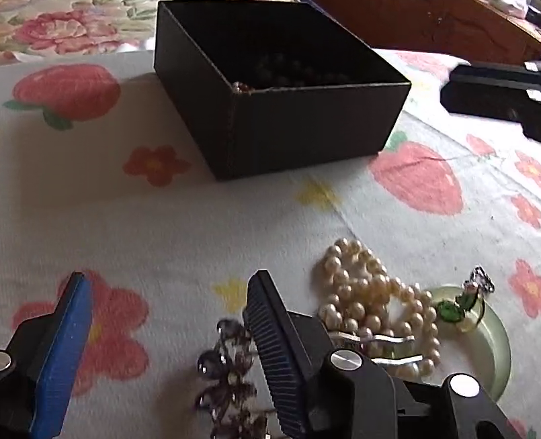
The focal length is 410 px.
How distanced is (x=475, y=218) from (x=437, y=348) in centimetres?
12.5

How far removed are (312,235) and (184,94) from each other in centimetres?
11.4

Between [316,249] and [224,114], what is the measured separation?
0.265 feet

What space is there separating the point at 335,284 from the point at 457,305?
68mm

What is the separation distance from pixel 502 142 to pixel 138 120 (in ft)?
1.070

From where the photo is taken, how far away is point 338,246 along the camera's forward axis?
205 millimetres

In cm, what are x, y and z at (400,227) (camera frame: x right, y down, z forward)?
(7.6, 0.6, 23.4)

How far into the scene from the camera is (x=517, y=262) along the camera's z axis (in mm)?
242

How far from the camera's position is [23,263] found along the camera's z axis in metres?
0.158

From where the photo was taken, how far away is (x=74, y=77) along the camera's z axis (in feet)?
0.852

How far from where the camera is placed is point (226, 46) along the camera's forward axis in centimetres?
28.8

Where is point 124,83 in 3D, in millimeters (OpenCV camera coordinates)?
(-101, -96, 267)

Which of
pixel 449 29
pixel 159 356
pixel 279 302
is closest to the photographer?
pixel 279 302

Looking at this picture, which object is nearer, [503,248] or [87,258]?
[87,258]

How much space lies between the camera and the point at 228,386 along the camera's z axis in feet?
0.456

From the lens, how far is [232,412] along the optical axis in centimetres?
13.4

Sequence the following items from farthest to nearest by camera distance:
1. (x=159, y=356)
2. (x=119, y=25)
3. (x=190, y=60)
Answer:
(x=119, y=25) > (x=190, y=60) > (x=159, y=356)

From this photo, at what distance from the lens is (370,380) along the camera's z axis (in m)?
0.077

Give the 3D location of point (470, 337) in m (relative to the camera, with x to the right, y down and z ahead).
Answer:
(0.107, 0.062, 0.193)

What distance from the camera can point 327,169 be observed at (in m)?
0.253

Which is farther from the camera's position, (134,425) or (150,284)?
(150,284)

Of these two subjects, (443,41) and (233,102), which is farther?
(443,41)

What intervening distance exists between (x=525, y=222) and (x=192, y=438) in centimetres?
27.2
